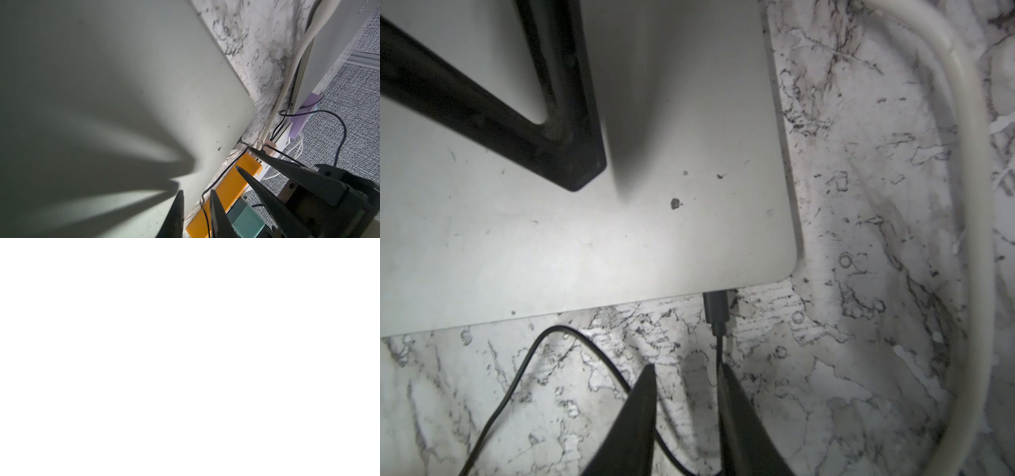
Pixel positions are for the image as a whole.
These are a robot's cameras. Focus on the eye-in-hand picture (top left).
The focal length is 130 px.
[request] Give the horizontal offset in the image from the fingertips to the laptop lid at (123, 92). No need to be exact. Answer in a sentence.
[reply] Compared with the fingertips, the laptop lid at (123, 92) sits off to the side by 2 cm left.
